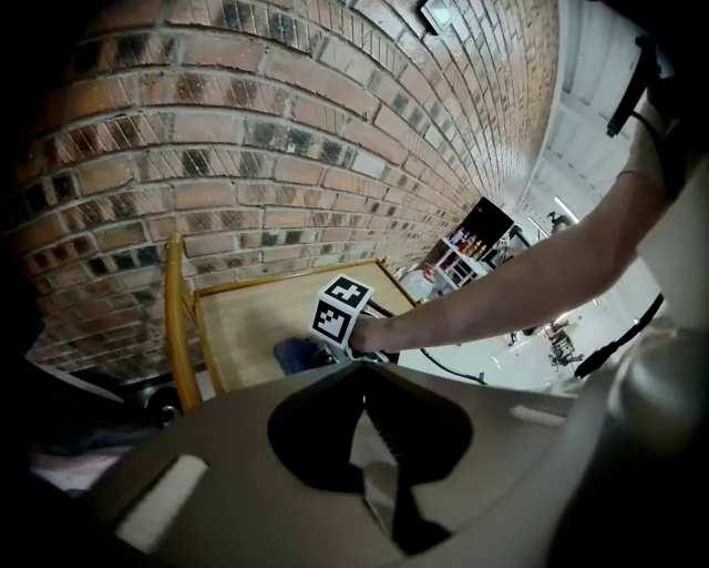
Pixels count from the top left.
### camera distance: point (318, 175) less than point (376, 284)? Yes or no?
yes

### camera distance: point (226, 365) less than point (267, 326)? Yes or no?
yes

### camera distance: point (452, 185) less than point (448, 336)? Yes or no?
no

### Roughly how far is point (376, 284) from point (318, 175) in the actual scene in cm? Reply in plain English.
39.9 centimeters or so.

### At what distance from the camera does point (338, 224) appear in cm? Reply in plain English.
The camera is 50.5 centimeters from point (338, 224).

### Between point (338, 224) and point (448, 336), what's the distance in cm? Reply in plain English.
Roughly 43.6 centimeters in a straight line.

